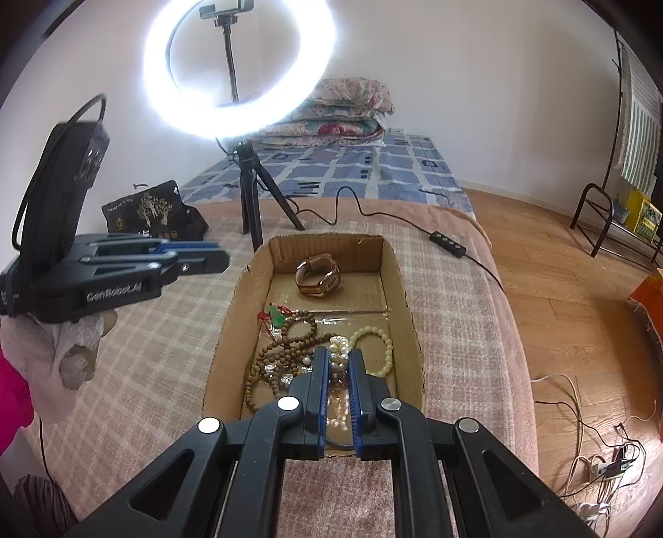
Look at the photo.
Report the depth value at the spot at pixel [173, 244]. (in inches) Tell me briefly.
Roughly 6.4 in from the viewpoint.
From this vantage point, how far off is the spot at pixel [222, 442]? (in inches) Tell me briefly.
About 2.3 in from the camera.
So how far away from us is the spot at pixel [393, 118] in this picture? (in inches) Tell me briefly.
Roughly 49.0 in from the viewpoint.
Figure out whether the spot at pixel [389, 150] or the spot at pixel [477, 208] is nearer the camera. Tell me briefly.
Should be the spot at pixel [389, 150].
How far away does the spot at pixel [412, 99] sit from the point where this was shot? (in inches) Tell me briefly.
Looks like 44.4 in.
